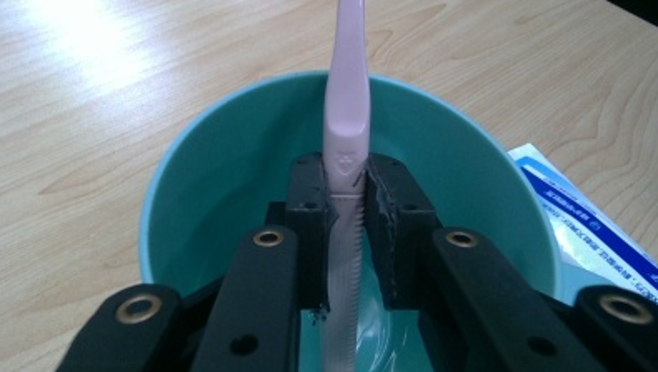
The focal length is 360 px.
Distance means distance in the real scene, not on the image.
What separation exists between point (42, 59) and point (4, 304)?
0.16 metres

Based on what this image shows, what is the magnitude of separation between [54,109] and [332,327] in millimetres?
205

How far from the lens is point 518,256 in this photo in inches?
3.15

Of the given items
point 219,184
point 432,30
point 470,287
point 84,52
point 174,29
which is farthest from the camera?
point 432,30

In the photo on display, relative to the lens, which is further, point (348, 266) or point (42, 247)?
point (42, 247)

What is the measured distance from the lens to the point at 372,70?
0.842ft

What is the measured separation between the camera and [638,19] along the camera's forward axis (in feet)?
1.13

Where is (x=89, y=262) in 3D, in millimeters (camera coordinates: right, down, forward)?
(-109, 35, 160)

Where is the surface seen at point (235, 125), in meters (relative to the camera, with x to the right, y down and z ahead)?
(-0.022, -0.014, 0.087)

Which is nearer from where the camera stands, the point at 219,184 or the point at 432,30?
the point at 219,184

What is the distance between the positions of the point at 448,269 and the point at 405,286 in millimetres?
18

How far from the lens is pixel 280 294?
0.06 metres

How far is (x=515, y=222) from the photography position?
3.37 inches

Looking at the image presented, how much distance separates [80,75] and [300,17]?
6.20 inches

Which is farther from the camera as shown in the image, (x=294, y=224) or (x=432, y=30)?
(x=432, y=30)

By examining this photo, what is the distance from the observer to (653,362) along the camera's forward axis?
5.1cm

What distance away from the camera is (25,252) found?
0.522ft

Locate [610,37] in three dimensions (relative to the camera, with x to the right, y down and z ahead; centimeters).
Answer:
(24.6, -12.9, 32.0)

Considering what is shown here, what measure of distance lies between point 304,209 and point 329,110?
0.090ft

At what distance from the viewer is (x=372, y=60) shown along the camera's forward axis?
0.862 feet

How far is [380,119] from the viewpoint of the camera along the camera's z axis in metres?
0.10

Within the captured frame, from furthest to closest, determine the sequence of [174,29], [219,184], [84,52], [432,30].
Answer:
[432,30] → [174,29] → [84,52] → [219,184]

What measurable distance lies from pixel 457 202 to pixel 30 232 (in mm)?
187
